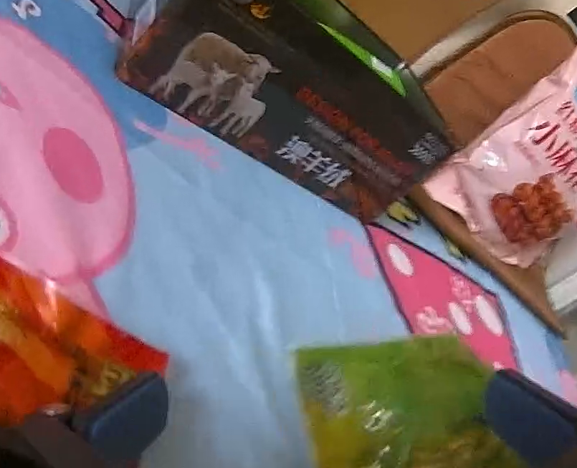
distance the point at x=461, y=19 to the pink snack bag at x=545, y=161 (inches) = 6.4
orange-red snack bag pixel = x=29, y=355
dark open box (x, y) = x=287, y=83
